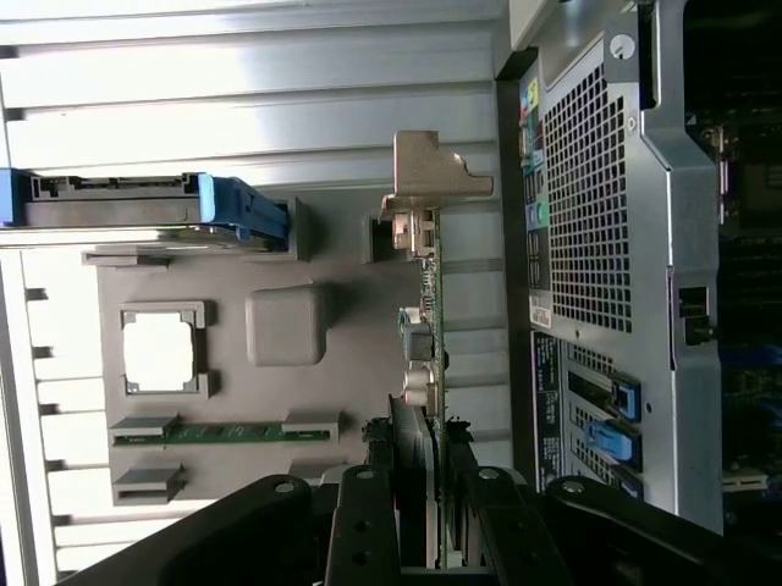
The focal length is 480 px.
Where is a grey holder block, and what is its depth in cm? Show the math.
Location: (142, 485)
Opposite edges: (146, 468), (149, 505)
Size in the image = sqrt((149 - 146)^2 + (505 - 468)^2) = 37 px
True size: about 2.4 cm
Depth = focal length * true size / size in the image = 480 * 2.4 / 37 = 31.1 cm
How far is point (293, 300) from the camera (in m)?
0.181
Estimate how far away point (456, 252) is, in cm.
32.5
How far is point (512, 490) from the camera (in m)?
0.102
